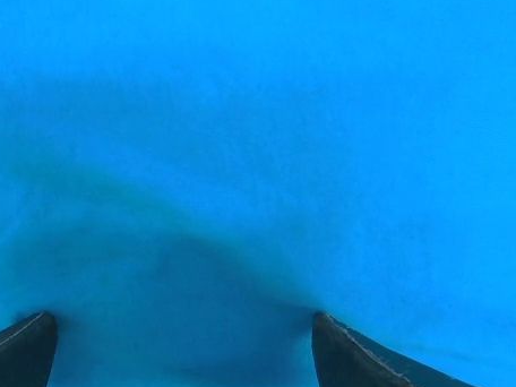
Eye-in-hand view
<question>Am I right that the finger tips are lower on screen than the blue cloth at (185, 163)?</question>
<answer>yes</answer>
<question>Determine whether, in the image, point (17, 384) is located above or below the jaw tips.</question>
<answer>below</answer>
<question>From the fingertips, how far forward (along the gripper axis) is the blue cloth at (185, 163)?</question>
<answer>3.6 cm</answer>
